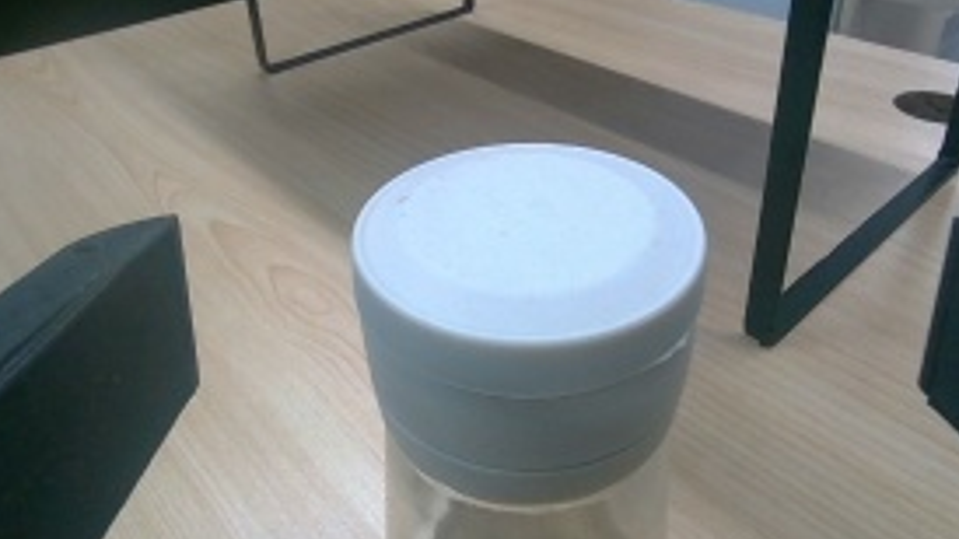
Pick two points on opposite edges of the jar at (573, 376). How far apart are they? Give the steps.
Real span: about 5.3 cm
Edges: (372, 376), (684, 376)
Apparent span = 684 - 372 = 312 px
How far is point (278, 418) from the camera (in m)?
0.294
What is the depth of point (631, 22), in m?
0.689
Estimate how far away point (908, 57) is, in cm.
59.8
